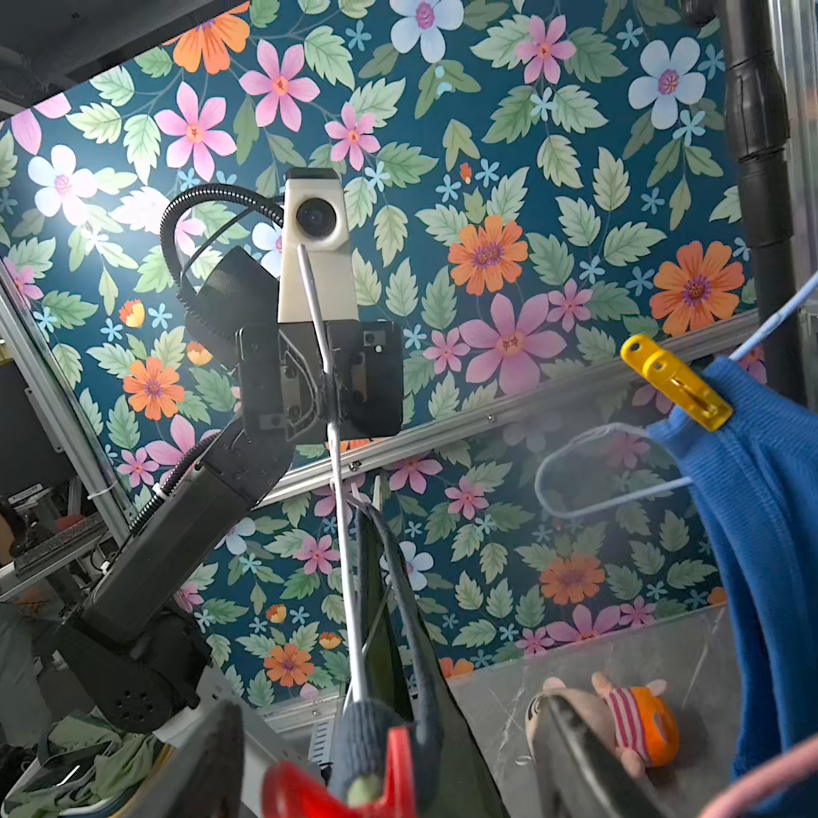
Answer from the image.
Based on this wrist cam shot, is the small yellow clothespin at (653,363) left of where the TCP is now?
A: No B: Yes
A
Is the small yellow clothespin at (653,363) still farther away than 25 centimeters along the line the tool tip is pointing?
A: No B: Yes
A
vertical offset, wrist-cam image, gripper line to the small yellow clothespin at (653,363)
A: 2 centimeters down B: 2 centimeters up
B
